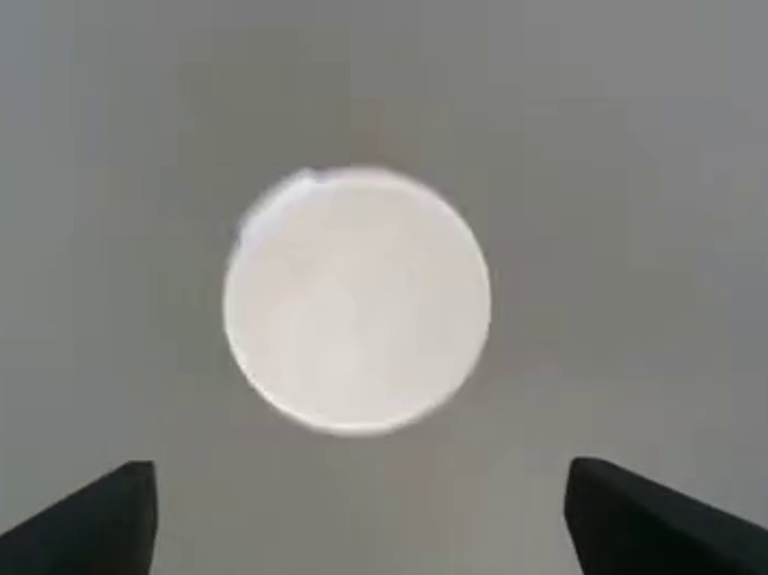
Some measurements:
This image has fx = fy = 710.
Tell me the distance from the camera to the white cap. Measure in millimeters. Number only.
106
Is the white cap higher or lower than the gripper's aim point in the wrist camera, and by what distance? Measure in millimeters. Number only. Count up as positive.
33
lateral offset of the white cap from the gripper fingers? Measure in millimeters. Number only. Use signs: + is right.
-3
